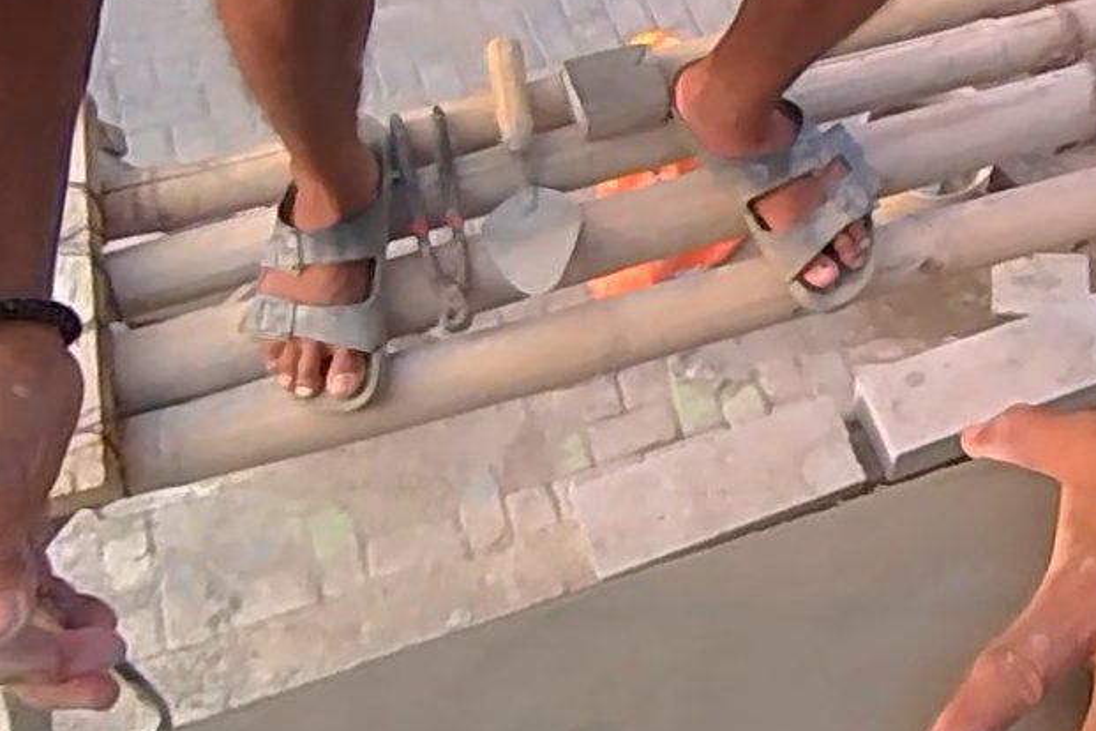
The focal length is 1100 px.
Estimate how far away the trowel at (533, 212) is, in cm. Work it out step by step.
Opposite edges: (521, 50), (511, 291)
Actual size ≈ 21.8 cm
Size in pixels = √((521 - 511)² + (291 - 50)²) = 241 px
Distance from the camera = focal length × actual size / size in pixels = 1100 × 21.8 / 241 = 99.5 cm
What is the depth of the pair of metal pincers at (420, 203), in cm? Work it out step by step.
Opposite edges: (413, 113), (457, 334)
Actual size ≈ 20.2 cm
Size in pixels = √((457 - 413)² + (334 - 113)²) = 225 px
Distance from the camera = focal length × actual size / size in pixels = 1100 × 20.2 / 225 = 98.8 cm
